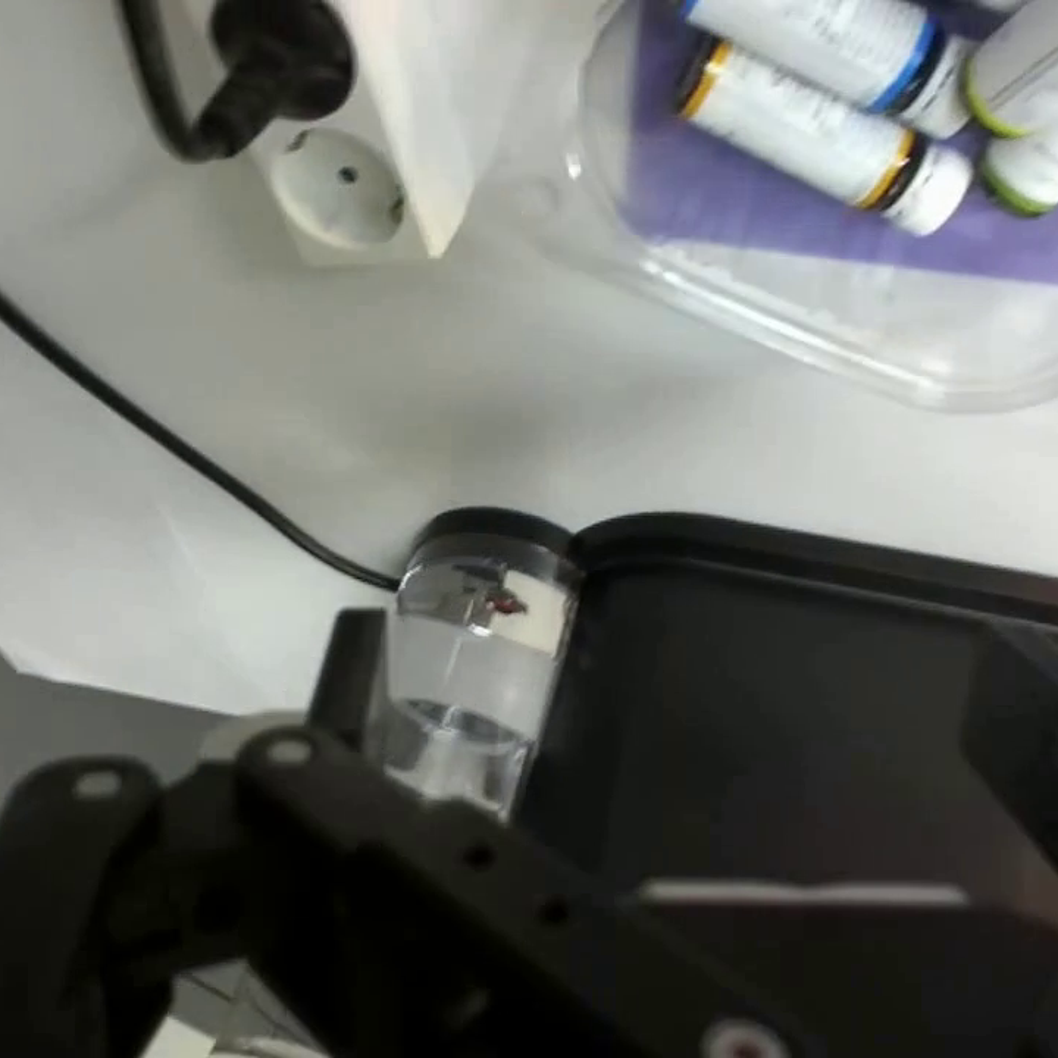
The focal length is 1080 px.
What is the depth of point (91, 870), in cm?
9.5
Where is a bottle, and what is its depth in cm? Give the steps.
Location: (850, 152)
Endpoints: (685, 74), (957, 204)
Size in the image = √((957 - 685)² + (204 - 74)²) = 301 px
Physical size ≈ 7.7 cm
Distance from the camera = focal length · physical size / size in the image = 1080 · 7.7 / 301 = 27.6 cm
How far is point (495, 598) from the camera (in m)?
0.465
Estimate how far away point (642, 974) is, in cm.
7.6
